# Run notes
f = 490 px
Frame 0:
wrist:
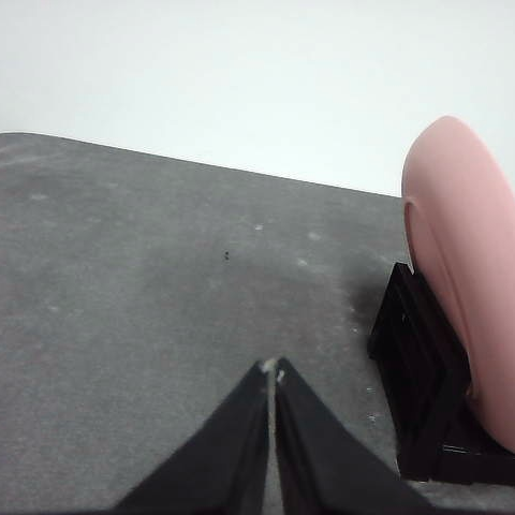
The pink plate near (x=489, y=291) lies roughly 12.6 cm from the fingertips.
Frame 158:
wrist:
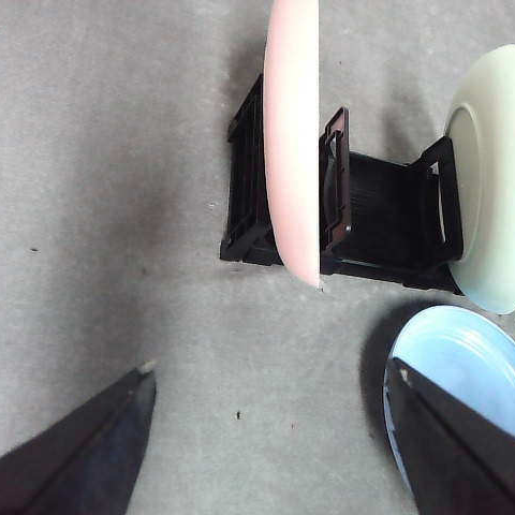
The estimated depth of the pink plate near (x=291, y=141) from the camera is 23.8 cm.
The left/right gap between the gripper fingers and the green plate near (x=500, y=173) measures 14.0 cm to the right.
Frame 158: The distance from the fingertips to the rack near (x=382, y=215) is 34.4 cm.
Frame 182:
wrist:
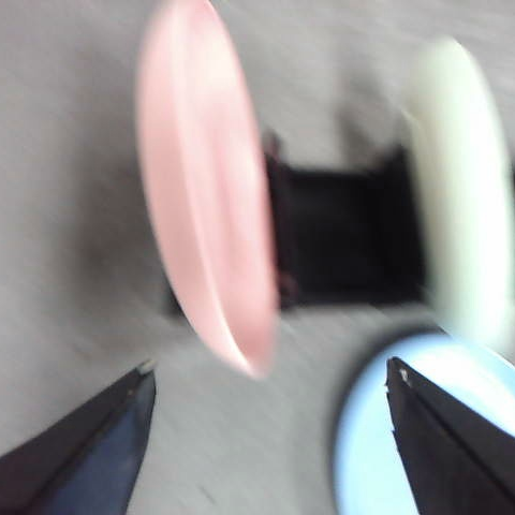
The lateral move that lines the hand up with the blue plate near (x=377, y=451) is 7.8 cm to the right.
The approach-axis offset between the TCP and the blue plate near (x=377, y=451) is 18.7 cm.
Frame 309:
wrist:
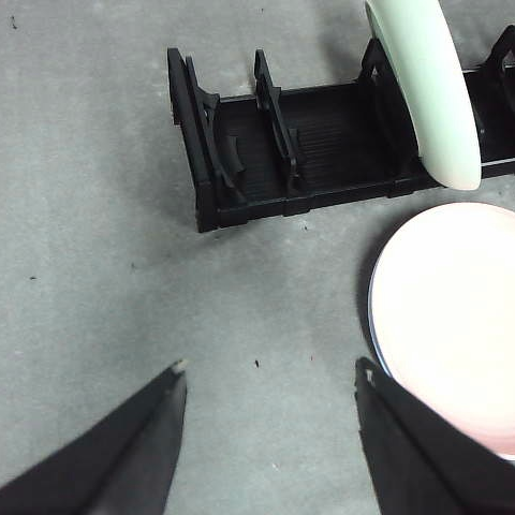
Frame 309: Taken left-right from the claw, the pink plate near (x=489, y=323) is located 17.9 cm to the right.
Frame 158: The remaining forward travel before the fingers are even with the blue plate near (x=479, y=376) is 26.9 cm.
